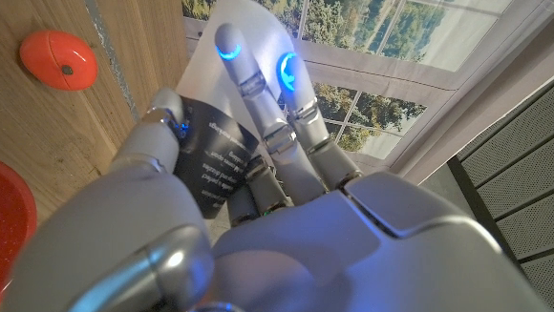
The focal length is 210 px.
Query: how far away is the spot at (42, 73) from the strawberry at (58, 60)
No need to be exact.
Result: 2 cm
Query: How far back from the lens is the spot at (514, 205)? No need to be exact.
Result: 109 cm
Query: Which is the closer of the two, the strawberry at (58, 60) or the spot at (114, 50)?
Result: the strawberry at (58, 60)
